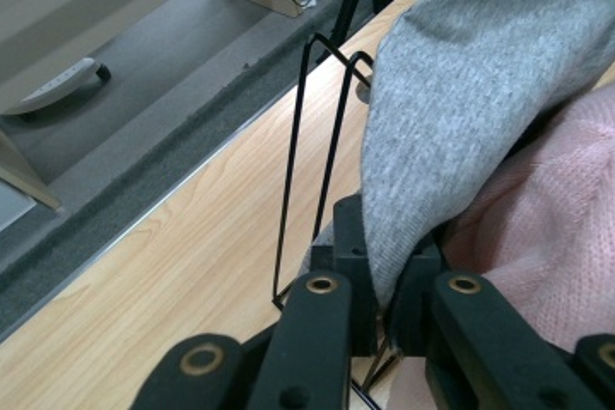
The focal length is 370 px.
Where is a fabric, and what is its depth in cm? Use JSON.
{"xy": [486, 60], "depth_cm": 8.8}
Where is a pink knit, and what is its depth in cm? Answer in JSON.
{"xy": [573, 231], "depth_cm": 9.0}
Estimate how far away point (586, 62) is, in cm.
9.6
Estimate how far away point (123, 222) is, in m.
1.133
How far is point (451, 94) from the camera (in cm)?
8.5
